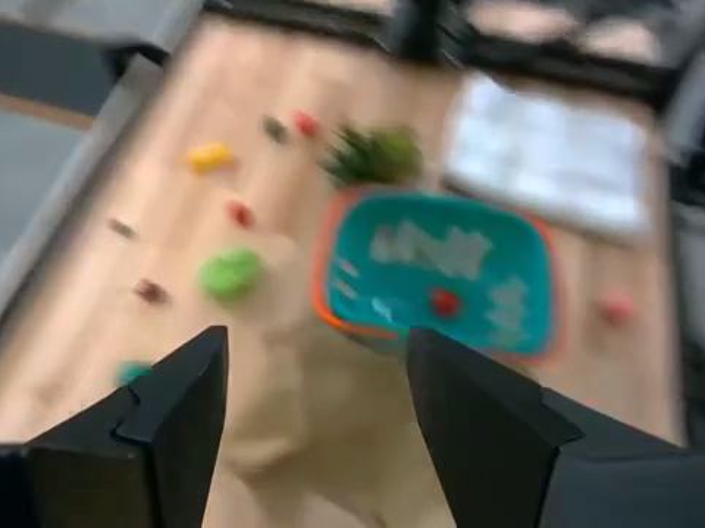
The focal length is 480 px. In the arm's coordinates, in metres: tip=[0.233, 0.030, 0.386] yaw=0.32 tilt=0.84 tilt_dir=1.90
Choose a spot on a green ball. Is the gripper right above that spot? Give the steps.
Green ball: pixel (232, 270)
Going straight down, the gripper lands at: (297, 480)
Gap right in the image ~ -0.072 m
Gap up in the image ~ 0.216 m
Image right, in the arm's axes = (cos(yaw), sin(yaw)) = (cos(0.32), sin(0.32)) = (0.949, 0.315)
Image up, in the arm's axes = (-sin(yaw), cos(yaw)) = (-0.315, 0.949)
Move = gap right * image right + gap up * image up = -0.072 * (0.949, 0.315) + 0.216 * (-0.315, 0.949) = (-0.136, 0.182) m
Goal = tip + move = (0.233, 0.030) + (-0.136, 0.182) = (0.097, 0.212) m
Length of the move = sqrt((-0.136)**2 + 0.182**2) = 0.227 m
Lined up (within 0.02 m)? 0.227 >= 0.02, so no
